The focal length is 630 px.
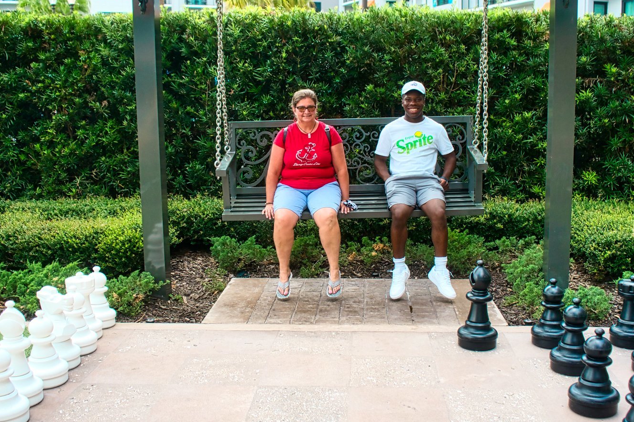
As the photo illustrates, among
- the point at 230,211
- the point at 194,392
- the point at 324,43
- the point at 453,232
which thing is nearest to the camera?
the point at 194,392

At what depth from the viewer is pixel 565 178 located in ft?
15.1

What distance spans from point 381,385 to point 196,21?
5.42 m

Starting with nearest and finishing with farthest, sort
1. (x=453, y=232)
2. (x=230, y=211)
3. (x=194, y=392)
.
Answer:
(x=194, y=392)
(x=230, y=211)
(x=453, y=232)

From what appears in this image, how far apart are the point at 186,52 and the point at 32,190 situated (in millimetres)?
2636

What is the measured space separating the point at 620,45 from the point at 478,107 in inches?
104

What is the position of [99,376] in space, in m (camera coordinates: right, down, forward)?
(-1.16, 0.89, 3.37)

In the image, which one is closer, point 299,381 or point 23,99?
point 299,381

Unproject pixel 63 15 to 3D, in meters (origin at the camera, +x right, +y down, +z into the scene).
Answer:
(-3.10, -2.41, 7.78)

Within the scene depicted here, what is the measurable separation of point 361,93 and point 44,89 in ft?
12.6

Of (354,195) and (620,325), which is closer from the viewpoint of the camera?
(620,325)

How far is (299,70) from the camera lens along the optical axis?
285 inches

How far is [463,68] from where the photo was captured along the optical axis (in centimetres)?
710

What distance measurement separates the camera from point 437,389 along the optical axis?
3.16 m

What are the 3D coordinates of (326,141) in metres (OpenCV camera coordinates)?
(0.08, -0.54, 4.88)

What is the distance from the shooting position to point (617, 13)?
26633 mm

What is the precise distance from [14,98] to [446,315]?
19.7 ft

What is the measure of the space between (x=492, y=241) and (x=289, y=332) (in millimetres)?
3129

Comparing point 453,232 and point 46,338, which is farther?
point 453,232

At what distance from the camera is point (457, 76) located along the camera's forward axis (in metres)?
7.22

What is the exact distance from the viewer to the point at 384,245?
605 centimetres

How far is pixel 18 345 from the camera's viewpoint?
9.65 ft

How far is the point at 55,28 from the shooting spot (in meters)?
7.59
